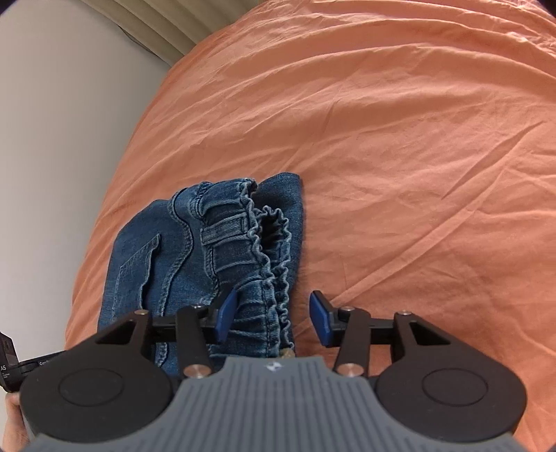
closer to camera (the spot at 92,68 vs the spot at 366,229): the spot at 366,229
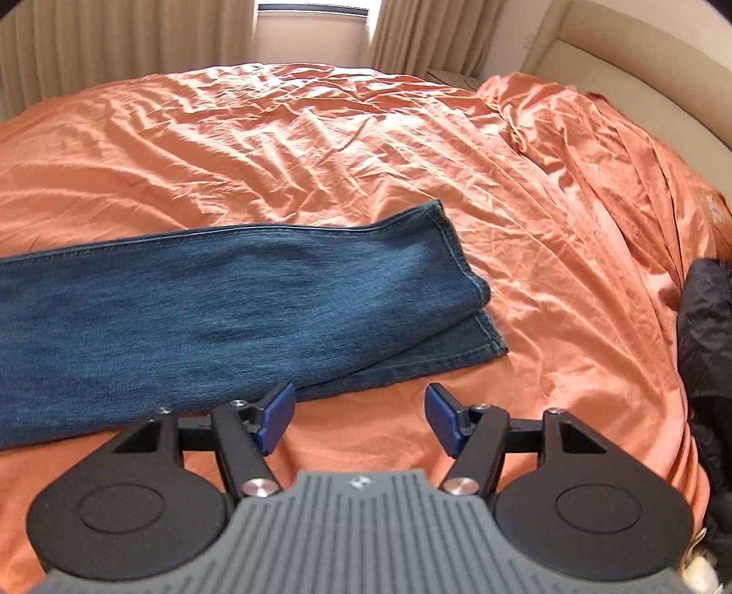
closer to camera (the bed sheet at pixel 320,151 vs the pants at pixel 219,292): the pants
